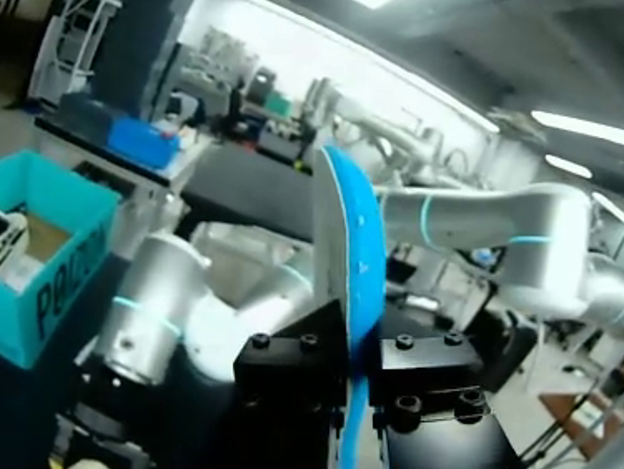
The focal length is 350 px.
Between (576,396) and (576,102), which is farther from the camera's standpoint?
(576,102)

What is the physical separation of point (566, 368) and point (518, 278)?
13.688 ft

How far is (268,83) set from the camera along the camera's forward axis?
4.76 meters

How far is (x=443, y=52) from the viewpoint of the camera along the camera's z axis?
4835 mm

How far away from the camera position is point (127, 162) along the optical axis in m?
1.31

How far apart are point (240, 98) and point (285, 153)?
6.792 feet

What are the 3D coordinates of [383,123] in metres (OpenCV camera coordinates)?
(0.293, -0.454, 1.381)

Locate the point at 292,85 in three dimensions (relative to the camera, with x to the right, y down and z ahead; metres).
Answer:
(-0.343, -2.255, 5.048)

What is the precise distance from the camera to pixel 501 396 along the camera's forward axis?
2.16 metres

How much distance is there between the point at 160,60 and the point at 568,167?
21.592 ft

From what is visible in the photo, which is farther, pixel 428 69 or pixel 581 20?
pixel 428 69

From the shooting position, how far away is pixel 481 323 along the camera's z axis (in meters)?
2.06

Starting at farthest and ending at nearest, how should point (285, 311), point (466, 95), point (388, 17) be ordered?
1. point (466, 95)
2. point (388, 17)
3. point (285, 311)

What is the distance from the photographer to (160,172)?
1.38m

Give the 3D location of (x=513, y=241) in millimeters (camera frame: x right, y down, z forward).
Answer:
(280, 19, 438)

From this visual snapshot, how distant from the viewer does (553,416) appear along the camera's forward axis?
0.87 meters

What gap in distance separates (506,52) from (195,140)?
4250mm

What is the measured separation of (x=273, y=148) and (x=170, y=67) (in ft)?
4.51

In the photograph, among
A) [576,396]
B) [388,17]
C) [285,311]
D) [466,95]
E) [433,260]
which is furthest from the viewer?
[466,95]

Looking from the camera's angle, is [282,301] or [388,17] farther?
[388,17]

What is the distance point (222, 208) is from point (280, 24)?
461.6 centimetres

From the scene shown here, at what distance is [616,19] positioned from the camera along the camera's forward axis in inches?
71.14

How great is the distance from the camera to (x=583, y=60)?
8.139ft
